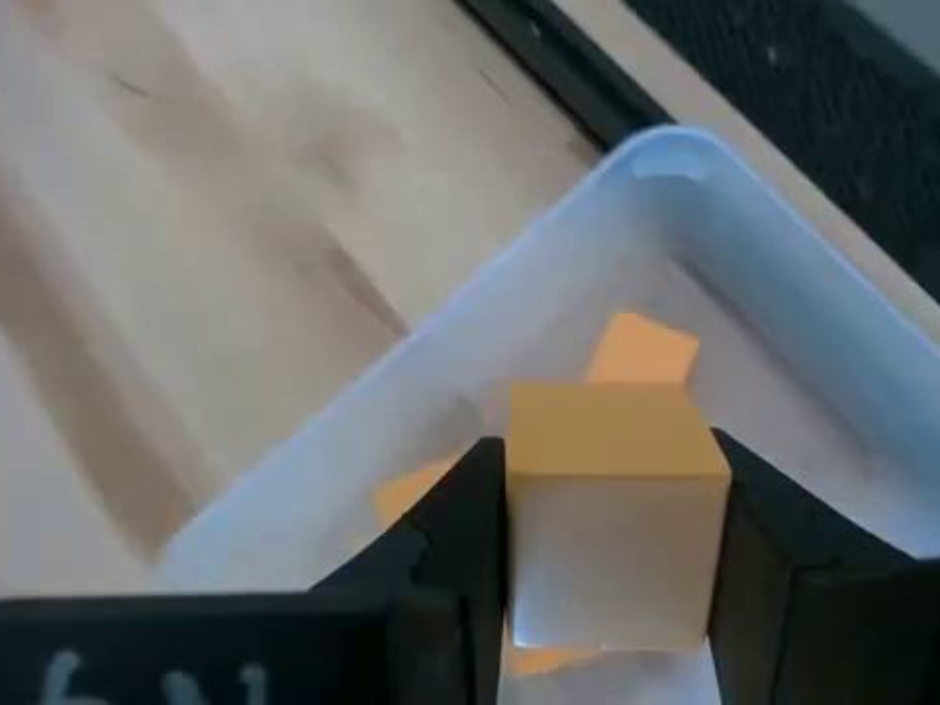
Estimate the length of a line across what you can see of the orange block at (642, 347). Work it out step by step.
Actual size: about 3.1 cm
Opposite edges: (599, 346), (699, 349)
Apparent size = sqrt((699 - 599)^2 + (349 - 346)^2) = 100 px
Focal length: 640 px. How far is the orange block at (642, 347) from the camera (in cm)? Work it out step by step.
Depth = focal length * actual size / apparent size = 640 * 3.1 / 100 = 19.8 cm
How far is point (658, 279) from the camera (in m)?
0.22
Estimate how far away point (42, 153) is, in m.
0.27
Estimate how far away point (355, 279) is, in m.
0.24
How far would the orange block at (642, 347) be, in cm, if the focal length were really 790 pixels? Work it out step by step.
Depth = focal length * actual size / apparent size = 790 * 3.1 / 100 = 24.5 cm
